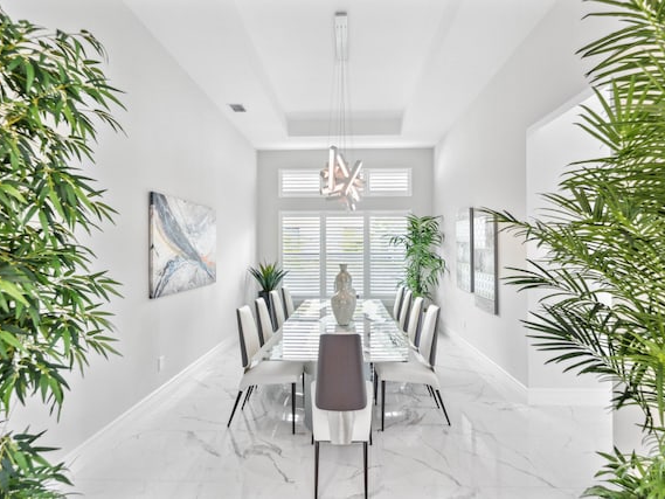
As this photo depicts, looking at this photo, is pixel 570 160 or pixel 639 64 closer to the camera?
pixel 639 64

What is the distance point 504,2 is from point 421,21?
2.75 ft

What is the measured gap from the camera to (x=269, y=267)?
6.50 meters

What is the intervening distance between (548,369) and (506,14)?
291 cm

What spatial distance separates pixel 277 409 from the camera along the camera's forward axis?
3.33 metres

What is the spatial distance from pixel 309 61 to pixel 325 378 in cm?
350

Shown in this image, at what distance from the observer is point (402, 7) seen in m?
3.34

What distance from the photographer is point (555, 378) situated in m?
3.39

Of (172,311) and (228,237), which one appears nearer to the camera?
(172,311)

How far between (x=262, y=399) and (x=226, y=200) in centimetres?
287

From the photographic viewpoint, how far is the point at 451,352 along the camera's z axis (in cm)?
510

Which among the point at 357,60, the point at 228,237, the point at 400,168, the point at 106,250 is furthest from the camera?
the point at 400,168

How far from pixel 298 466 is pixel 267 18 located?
11.5ft

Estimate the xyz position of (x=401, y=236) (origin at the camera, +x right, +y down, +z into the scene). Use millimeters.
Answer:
(1213, -227, 6965)

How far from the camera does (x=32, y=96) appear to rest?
1.16 metres

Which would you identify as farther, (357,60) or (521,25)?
(357,60)

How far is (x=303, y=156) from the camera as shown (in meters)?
7.09

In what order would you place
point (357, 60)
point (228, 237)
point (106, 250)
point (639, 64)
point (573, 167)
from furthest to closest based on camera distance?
point (228, 237), point (357, 60), point (573, 167), point (106, 250), point (639, 64)

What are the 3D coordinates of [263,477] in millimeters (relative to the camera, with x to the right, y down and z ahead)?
(-406, 1340, 2340)

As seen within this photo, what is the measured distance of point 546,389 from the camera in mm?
3382

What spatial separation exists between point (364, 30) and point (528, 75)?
5.02 ft

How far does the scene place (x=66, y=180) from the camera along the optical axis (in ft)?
3.90

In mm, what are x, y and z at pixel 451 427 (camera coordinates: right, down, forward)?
(896, 1336, 2973)
